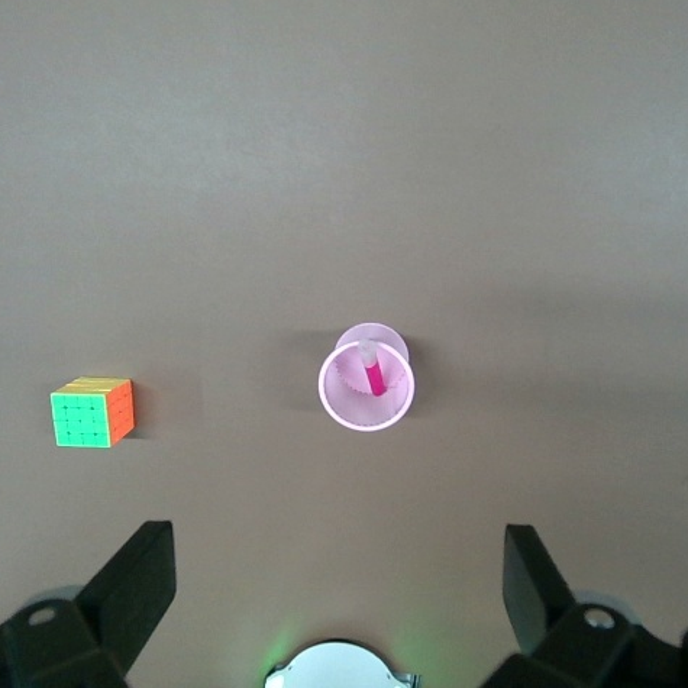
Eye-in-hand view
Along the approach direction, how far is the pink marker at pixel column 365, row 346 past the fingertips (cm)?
35.4 cm

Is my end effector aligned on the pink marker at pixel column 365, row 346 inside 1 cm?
no

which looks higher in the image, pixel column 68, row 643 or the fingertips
the fingertips

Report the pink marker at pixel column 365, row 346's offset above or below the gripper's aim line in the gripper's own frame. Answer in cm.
3.1 cm up

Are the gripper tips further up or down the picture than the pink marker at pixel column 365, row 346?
down

